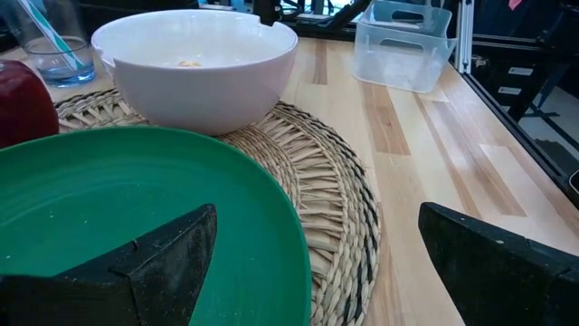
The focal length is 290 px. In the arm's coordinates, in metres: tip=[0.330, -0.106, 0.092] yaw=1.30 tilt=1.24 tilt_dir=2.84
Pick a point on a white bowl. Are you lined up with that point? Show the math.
White bowl: pixel (208, 99)
Where the gripper would land if lowered vertically: (300, 299)
Error right in the picture ≈ -0.075 m
Error up in the picture ≈ 0.143 m
Picture right, in the arm's axes = (cos(yaw), sin(yaw)) = (cos(1.30), sin(1.30)) = (0.267, 0.964)
Picture up, in the arm's axes = (-sin(yaw), cos(yaw)) = (-0.964, 0.267)
Move = error right · picture right + error up · picture up = -0.075 · (0.267, 0.964) + 0.143 · (-0.964, 0.267) = (-0.158, -0.034) m
Target = tip + move = (0.330, -0.106) + (-0.158, -0.034) = (0.172, -0.140) m
Length of the move = √((-0.158)² + (-0.034)²) = 0.162 m
Lined up (within 0.02 m)? 0.162 ≥ 0.02, so no
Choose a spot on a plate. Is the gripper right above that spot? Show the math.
Plate: pixel (97, 184)
Where the gripper would land if lowered vertically: (300, 299)
Error right in the picture ≈ -0.158 m
Error up in the picture ≈ 0.096 m
Picture right, in the arm's axes = (cos(yaw), sin(yaw)) = (cos(1.30), sin(1.30)) = (0.267, 0.964)
Picture up, in the arm's axes = (-sin(yaw), cos(yaw)) = (-0.964, 0.267)
Move = error right · picture right + error up · picture up = -0.158 · (0.267, 0.964) + 0.096 · (-0.964, 0.267) = (-0.135, -0.127) m
Target = tip + move = (0.330, -0.106) + (-0.135, -0.127) = (0.195, -0.233) m
Length of the move = √((-0.135)² + (-0.127)²) = 0.185 m
Lined up (within 0.02 m)? 0.185 ≥ 0.02, so no
